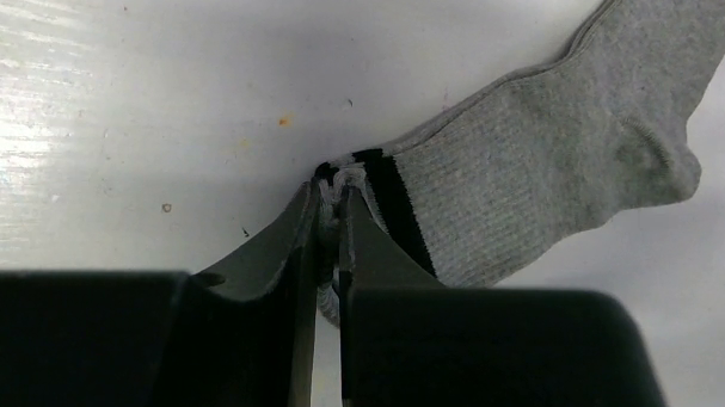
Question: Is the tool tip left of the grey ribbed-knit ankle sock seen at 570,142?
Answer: Yes

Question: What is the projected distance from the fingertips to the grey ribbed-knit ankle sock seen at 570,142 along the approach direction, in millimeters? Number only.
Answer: 36

